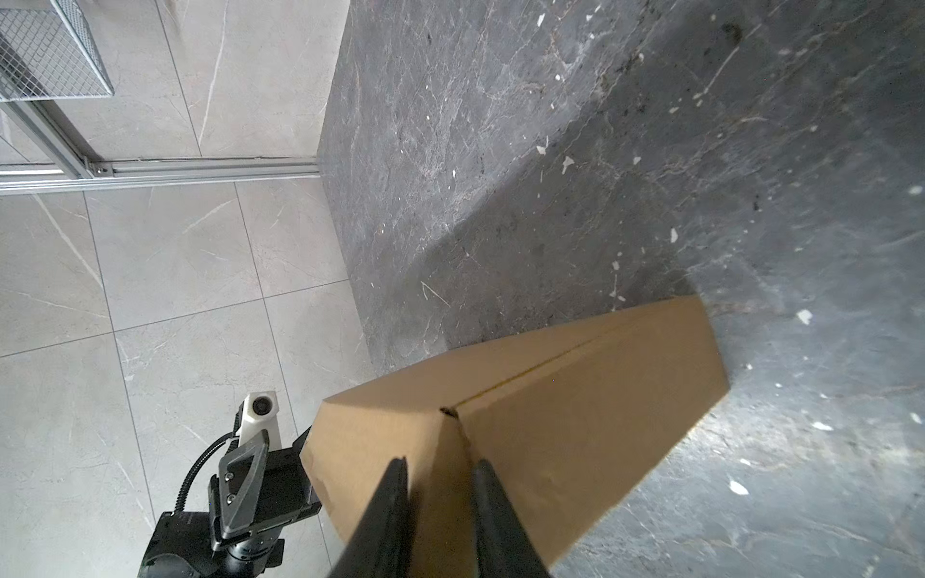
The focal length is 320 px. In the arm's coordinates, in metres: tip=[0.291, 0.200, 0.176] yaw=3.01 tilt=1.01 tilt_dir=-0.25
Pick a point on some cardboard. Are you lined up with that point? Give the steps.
Cardboard: pixel (573, 402)
Going straight down, the gripper lands at: (456, 465)
Error right in the picture ≈ 0.003 m
Error up in the picture ≈ 0.001 m
Picture right, in the arm's axes = (cos(yaw), sin(yaw)) = (cos(3.01), sin(3.01)) = (-0.991, 0.131)
Picture up, in the arm's axes = (-sin(yaw), cos(yaw)) = (-0.131, -0.991)
Move = error right · picture right + error up · picture up = 0.003 · (-0.991, 0.131) + 0.001 · (-0.131, -0.991) = (-0.003, -0.001) m
New position = tip + move = (0.291, 0.200) + (-0.003, -0.001) = (0.288, 0.199) m
Length of the move = √((-0.003)² + (-0.001)²) = 0.003 m
Lined up (within 0.02 m)? 0.003 < 0.02, so yes
